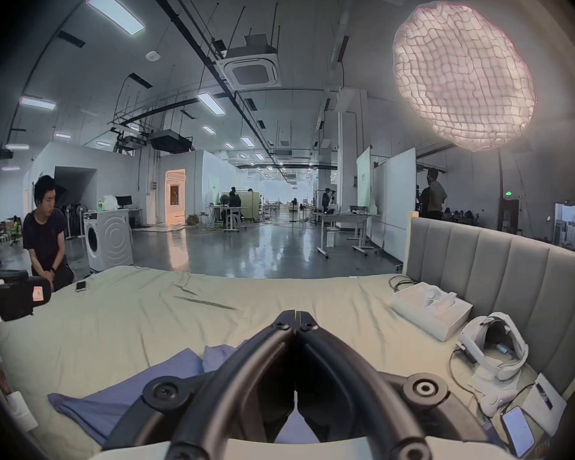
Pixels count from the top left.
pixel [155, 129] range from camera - 555 cm
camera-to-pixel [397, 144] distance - 593 cm
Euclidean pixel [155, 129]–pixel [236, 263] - 680 cm
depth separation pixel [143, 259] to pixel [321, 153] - 459 cm
